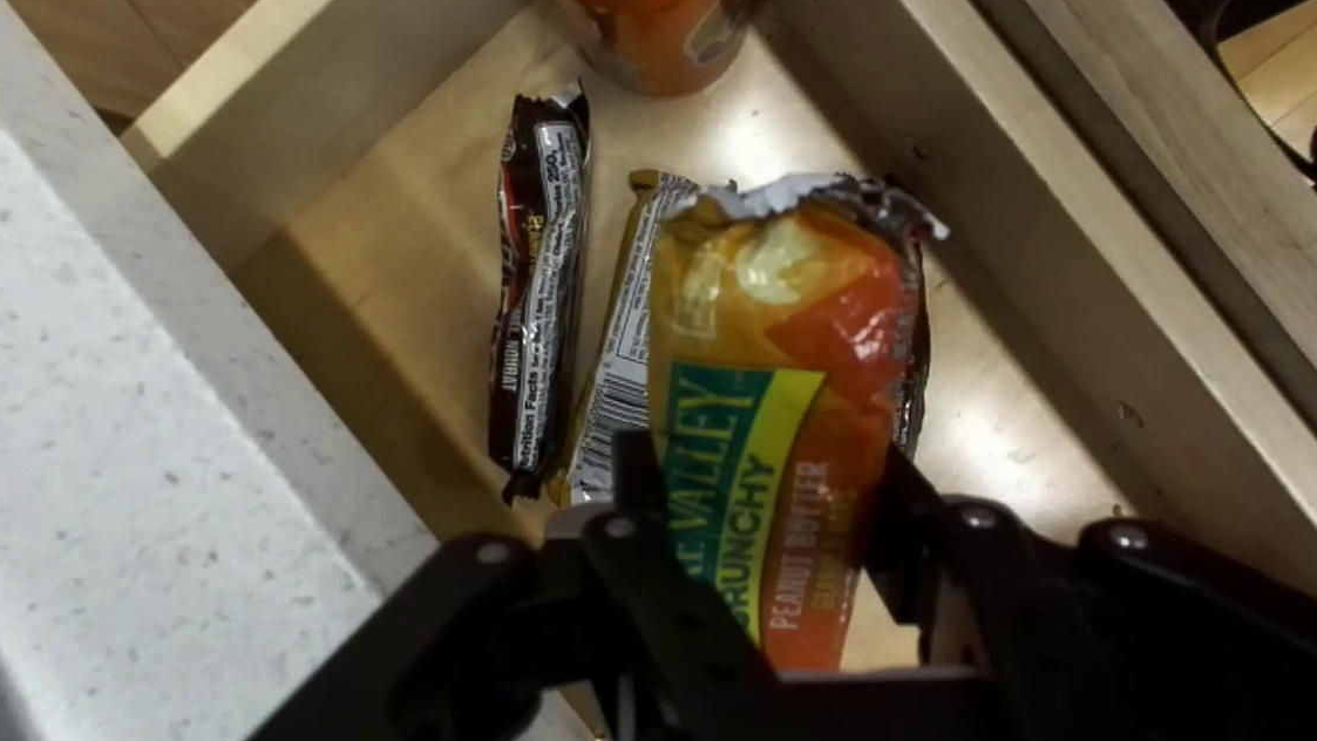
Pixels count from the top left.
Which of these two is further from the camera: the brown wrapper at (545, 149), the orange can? the brown wrapper
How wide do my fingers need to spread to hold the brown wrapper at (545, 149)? 0.026 m
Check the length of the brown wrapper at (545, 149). 0.129 m
